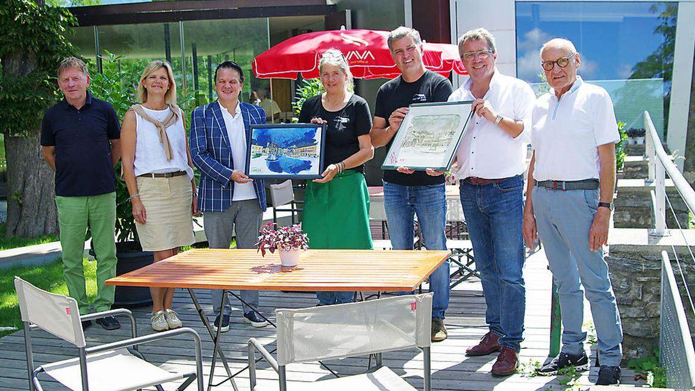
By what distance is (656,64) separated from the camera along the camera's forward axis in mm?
13949

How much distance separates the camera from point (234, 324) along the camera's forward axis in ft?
19.0

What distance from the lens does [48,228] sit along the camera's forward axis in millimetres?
11078

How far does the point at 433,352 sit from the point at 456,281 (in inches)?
77.1

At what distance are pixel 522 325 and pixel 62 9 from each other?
8.54 metres

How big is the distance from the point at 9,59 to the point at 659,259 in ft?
29.5

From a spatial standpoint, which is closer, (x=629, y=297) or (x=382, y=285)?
(x=382, y=285)

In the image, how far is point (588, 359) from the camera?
4322 mm

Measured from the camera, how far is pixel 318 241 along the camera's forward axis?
5.05 m

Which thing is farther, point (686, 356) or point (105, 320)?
point (105, 320)

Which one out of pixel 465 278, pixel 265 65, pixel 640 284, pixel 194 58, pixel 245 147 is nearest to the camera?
pixel 640 284

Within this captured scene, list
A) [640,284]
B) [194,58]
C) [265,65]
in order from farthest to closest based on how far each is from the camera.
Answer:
[194,58] → [265,65] → [640,284]

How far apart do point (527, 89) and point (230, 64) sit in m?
2.19

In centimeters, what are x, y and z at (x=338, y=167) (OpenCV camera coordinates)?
(-6, -19, 488)

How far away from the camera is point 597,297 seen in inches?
154

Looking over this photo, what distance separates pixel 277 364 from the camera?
8.45 feet

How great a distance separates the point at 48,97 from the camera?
32.8ft

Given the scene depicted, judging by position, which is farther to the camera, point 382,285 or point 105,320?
point 105,320

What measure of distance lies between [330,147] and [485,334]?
1635 mm

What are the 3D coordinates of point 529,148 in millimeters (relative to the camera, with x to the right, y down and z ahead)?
(2481, -642, 9981)

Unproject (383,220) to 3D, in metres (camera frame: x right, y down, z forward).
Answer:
(0.35, 0.25, 7.11)

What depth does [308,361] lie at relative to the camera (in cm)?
264

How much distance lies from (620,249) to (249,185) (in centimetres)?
264
